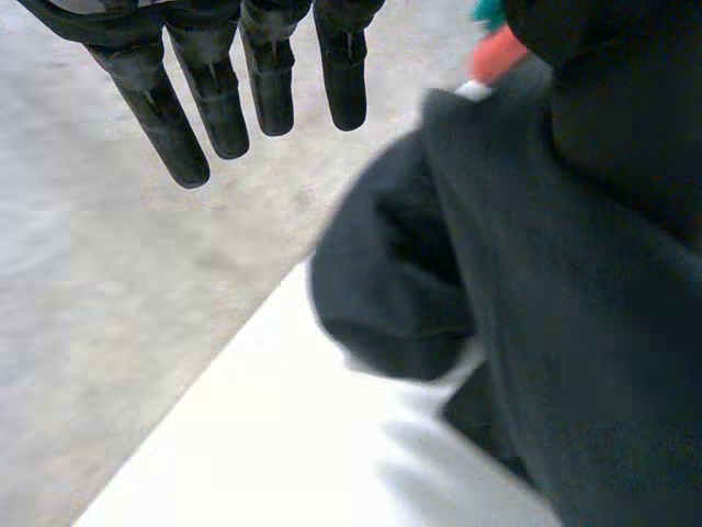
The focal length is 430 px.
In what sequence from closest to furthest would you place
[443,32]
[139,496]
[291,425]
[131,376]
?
[291,425], [139,496], [131,376], [443,32]

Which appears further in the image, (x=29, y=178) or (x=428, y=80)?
(x=428, y=80)

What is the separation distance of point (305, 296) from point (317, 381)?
201 mm

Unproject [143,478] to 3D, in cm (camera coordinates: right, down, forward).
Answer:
(-24.9, 25.2, 50.9)

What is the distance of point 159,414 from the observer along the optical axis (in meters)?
0.604

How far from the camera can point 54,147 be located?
0.553 meters

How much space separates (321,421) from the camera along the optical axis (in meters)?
0.339

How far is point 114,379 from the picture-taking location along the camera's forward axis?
577 millimetres

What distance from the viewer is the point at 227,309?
2.172 ft

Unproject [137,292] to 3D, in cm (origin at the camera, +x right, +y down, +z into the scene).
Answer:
(-29.8, 3.5, 59.6)

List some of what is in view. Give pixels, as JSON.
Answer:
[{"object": "cloth", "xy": [592, 276]}]

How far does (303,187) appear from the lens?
2.429 feet

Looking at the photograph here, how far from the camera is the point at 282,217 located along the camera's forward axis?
71.8cm

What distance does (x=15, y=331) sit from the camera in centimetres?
52.4

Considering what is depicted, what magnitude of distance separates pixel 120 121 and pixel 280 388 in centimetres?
44.3

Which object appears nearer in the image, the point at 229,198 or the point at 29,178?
the point at 29,178

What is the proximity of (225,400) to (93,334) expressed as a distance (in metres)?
0.216

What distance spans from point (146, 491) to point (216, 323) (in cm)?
24.2
